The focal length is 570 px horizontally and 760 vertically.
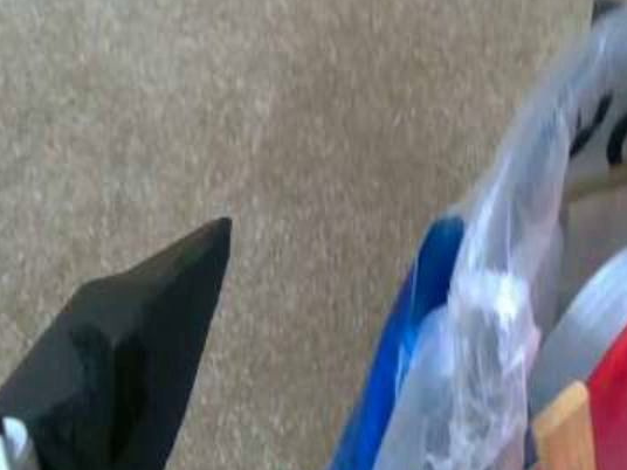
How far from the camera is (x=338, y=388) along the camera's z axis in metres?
0.38

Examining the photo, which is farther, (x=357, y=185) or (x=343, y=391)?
(x=357, y=185)

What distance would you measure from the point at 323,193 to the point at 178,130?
105mm

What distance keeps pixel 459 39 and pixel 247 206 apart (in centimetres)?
20.1

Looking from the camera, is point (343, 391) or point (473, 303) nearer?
point (473, 303)

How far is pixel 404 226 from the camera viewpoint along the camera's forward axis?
16.25 inches

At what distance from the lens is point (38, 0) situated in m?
0.43

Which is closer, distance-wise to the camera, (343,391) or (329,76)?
(343,391)

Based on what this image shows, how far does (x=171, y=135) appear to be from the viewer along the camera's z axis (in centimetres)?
41.6

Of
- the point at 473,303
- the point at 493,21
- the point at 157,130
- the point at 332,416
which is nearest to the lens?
the point at 473,303

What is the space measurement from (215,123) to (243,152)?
2.5cm

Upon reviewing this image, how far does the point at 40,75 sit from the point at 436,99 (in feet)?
0.92

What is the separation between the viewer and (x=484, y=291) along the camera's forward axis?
127mm

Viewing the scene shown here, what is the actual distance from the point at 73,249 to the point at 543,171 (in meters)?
0.33

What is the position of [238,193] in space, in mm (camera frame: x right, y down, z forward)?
(-50, -21, 410)

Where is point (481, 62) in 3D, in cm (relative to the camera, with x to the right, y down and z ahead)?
(13.7, -10.6, 45.4)

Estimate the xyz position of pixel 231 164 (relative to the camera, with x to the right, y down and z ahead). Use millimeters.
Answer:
(-56, -37, 414)

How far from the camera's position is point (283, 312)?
391 millimetres

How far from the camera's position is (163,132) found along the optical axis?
0.42 metres

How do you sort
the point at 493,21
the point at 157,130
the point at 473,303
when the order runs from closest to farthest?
the point at 473,303 → the point at 157,130 → the point at 493,21

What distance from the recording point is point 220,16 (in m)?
0.44

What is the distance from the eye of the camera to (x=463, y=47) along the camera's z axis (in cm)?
45.6

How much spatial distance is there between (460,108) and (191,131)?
0.20 metres
